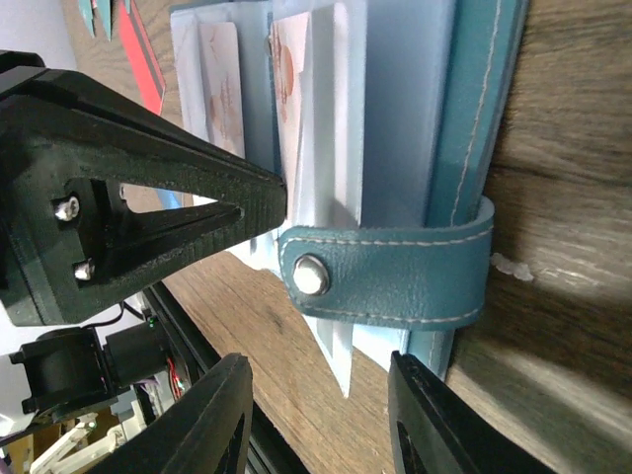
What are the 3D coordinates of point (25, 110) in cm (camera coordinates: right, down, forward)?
(-6.9, -3.0, 9.1)

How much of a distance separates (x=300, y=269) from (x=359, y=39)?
4.6cm

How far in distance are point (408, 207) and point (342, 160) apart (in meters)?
0.018

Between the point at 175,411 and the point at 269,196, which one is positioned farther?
the point at 269,196

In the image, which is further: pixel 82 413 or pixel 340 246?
pixel 82 413

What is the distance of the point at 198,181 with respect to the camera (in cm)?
11.4

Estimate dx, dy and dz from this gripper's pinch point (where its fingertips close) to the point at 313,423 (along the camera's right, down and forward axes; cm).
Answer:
(-0.2, 5.5, 8.9)

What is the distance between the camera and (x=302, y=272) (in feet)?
0.252

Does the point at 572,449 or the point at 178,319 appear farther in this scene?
the point at 178,319

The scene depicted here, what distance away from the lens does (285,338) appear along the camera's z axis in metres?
0.183

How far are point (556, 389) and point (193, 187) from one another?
0.338ft

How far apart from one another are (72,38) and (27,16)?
11.3 cm

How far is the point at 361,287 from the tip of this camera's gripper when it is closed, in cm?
3.2

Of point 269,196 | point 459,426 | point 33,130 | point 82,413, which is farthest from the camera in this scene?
point 82,413

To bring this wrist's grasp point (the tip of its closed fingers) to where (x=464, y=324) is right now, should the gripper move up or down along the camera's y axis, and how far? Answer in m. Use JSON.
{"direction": "up", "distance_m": 0.017}

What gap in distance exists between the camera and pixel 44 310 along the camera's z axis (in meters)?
0.114

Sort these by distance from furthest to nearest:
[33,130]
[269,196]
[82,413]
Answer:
[82,413]
[269,196]
[33,130]

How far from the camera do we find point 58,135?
3.60 inches

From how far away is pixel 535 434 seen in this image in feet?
0.273

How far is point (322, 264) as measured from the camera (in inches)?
2.96

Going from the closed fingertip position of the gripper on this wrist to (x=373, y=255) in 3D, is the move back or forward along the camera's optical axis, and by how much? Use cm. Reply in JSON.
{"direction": "back", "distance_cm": 2.2}

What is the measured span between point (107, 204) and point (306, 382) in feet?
0.371

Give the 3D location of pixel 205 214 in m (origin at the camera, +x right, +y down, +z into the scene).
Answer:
(-0.038, -0.008, 0.136)

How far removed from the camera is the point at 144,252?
0.420 ft

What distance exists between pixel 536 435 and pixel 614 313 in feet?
0.118

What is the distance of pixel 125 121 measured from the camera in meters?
0.114

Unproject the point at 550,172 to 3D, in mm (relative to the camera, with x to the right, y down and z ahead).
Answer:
(41, -11, 67)
